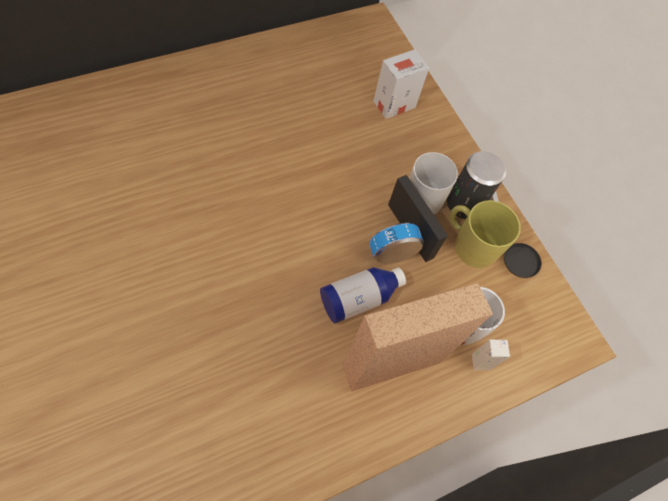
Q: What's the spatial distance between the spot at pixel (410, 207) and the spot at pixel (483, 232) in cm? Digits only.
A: 16.0
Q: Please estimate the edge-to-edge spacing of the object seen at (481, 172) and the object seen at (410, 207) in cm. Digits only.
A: 7.7
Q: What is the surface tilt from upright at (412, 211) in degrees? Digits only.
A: 0
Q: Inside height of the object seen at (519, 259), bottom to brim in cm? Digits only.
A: 0.8
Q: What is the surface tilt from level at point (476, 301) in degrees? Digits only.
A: 0
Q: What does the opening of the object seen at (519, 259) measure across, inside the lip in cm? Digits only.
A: 6.3
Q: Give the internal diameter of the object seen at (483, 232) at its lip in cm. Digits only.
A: 8.0
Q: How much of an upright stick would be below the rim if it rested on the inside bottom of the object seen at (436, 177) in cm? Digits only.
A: 8.0
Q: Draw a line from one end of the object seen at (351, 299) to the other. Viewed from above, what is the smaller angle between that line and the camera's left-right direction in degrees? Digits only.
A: 25
